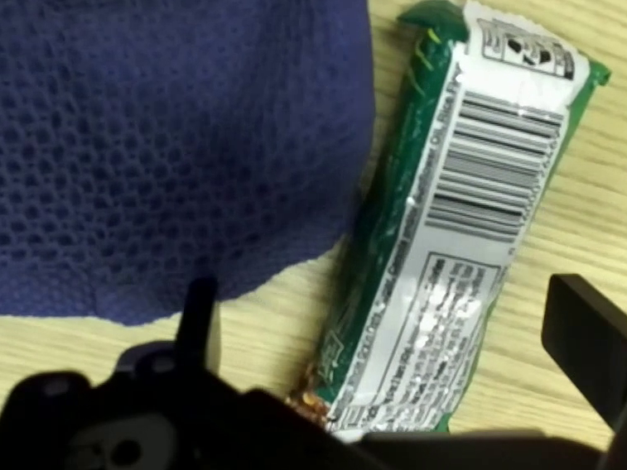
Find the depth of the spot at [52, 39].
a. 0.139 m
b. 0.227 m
a

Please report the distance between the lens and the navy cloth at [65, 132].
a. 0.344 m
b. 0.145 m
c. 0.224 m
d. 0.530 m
b

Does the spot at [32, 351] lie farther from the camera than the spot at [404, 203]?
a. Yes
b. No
a

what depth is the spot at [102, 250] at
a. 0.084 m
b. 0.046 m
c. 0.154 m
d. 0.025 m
c

